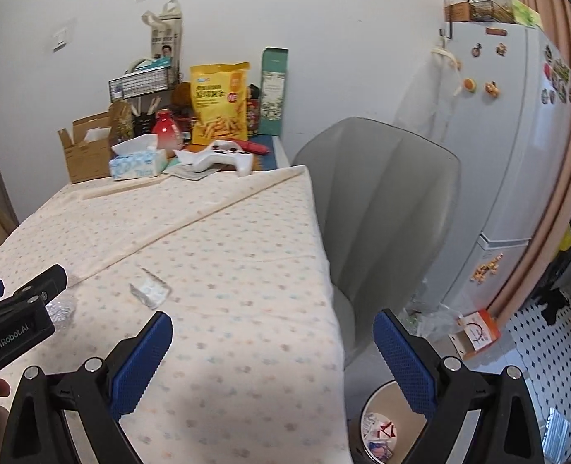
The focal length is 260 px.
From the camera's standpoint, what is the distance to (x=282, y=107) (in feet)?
2.925

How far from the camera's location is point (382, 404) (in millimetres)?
567

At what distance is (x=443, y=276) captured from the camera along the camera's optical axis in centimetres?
98.7

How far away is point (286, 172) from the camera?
57.6 centimetres

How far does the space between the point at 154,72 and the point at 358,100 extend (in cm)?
81.7

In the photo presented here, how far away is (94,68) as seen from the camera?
0.694 m

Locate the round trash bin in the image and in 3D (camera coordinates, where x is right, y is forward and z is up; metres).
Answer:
[389,431], at (0.329, 0.545, -0.598)

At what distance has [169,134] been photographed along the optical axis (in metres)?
0.643

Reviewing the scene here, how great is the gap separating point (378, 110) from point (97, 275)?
1.142 meters

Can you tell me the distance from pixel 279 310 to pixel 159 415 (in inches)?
7.06

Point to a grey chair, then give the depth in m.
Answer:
(379, 220), 0.591 m

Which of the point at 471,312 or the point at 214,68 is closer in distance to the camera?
the point at 214,68

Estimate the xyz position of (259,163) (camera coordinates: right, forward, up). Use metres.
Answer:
(-0.069, 0.673, 0.185)

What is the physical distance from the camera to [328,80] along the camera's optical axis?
35.32 inches

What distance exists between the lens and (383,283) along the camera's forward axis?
53.8cm

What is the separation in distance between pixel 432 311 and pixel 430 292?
0.193 metres

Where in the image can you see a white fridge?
[507,154]

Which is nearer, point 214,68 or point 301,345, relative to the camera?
point 301,345

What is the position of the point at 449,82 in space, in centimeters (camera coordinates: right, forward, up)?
(71.1, 77.9, 64.1)

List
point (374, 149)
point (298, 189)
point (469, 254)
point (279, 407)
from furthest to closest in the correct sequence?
point (469, 254) > point (374, 149) > point (298, 189) > point (279, 407)
